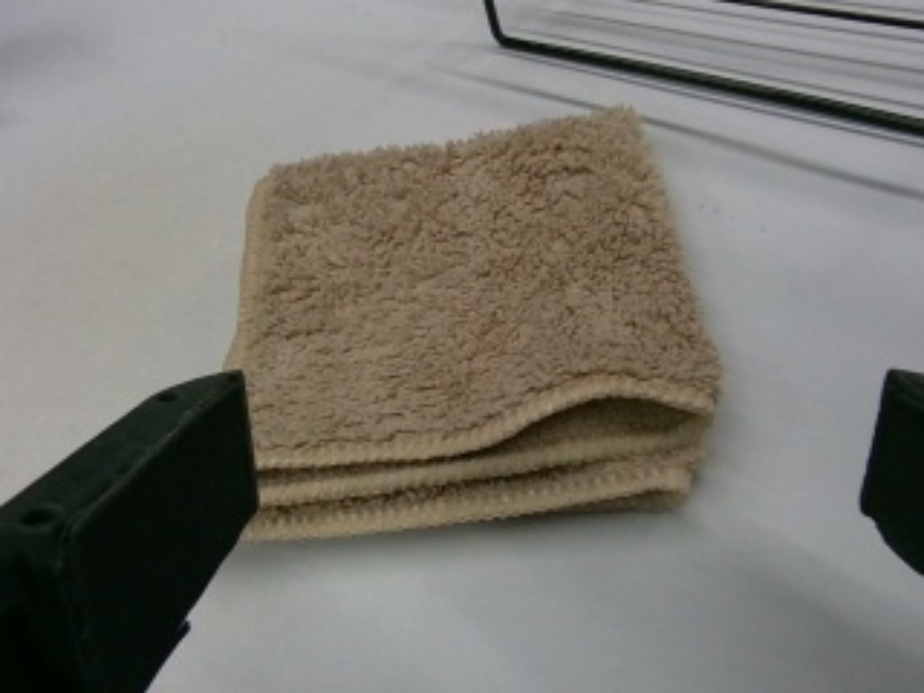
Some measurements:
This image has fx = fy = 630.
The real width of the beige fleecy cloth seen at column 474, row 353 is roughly 12.0 cm.
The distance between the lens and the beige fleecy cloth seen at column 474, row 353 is 14.7 cm.
